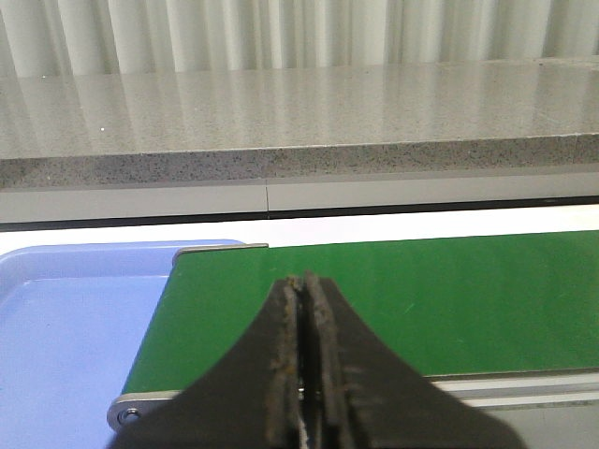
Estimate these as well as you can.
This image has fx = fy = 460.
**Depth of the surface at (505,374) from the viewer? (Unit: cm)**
Depth: 25.2 centimeters.

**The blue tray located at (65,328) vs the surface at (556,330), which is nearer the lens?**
I'd say the surface at (556,330).

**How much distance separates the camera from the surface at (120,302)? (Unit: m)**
The camera is 0.434 meters from the surface at (120,302).

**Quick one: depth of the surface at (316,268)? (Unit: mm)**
I'd say 354 millimeters.

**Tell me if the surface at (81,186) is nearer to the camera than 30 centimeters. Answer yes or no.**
no

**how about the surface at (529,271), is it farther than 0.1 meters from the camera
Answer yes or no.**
yes

